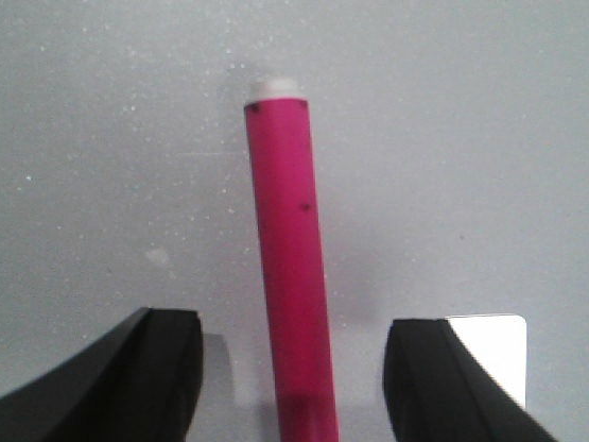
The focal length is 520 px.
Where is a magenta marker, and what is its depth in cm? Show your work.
Position in the image: (276, 114)
Edge pixels: (266, 297), (325, 292)
Apparent span = sqrt((325 - 266)**2 + (297 - 292)**2) = 59 px
Real span ~ 1.5 cm
Depth = focal length * real span / apparent span = 520 * 1.5 / 59 = 13.2 cm
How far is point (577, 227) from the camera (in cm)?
14.5
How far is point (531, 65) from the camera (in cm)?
13.9
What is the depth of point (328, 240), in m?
0.140
